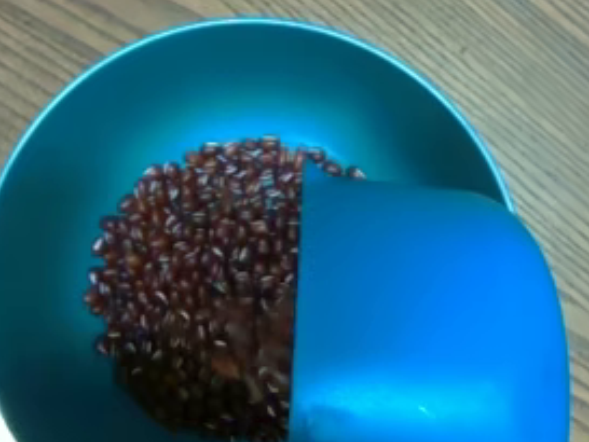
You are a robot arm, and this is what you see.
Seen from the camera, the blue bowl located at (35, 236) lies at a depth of 23 centimetres.
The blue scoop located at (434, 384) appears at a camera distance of 10 centimetres.
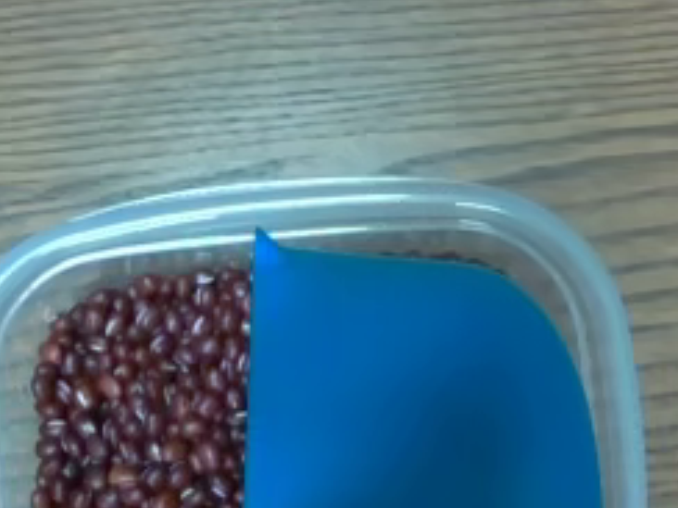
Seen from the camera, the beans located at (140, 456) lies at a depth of 22 centimetres.
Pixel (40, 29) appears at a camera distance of 29 centimetres.
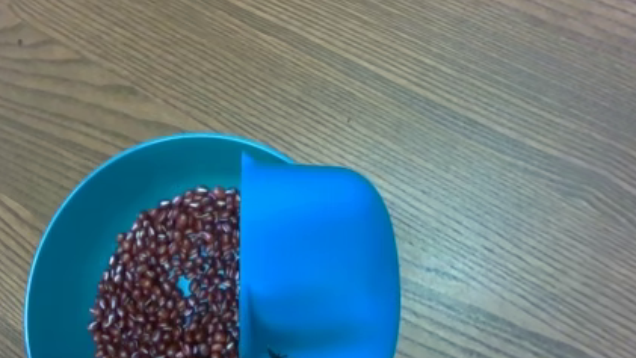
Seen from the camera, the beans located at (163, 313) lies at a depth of 26 centimetres.
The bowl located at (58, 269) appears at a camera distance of 24 centimetres.
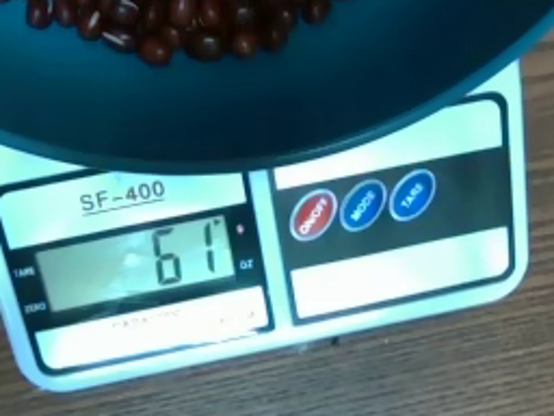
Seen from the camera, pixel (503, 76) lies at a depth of 20 centimetres.
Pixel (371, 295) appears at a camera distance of 21 centimetres.
